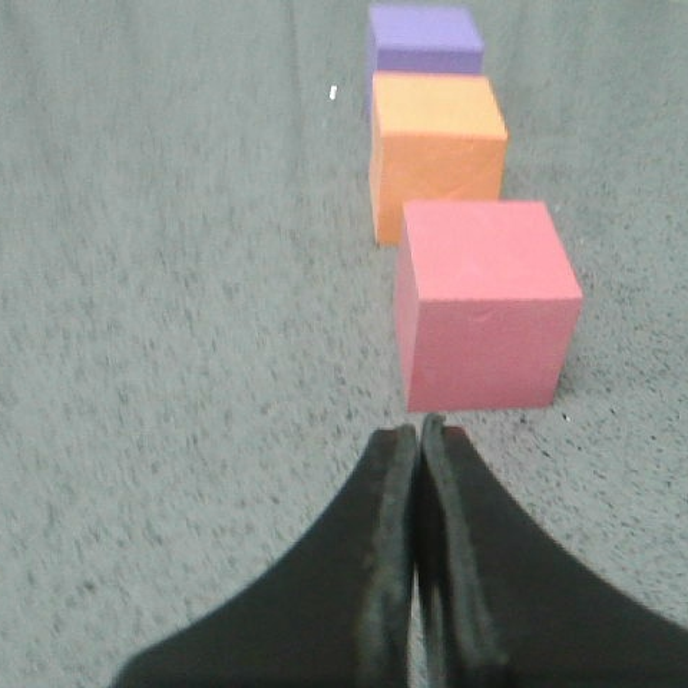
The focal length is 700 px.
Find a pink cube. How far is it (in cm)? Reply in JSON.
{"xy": [488, 297], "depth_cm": 24.2}
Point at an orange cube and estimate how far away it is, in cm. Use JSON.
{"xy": [439, 135], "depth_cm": 31.9}
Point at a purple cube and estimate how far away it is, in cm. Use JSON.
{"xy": [433, 39], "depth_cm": 40.2}
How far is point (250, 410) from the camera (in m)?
0.273
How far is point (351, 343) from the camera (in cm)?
30.4
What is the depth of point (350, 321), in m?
0.314
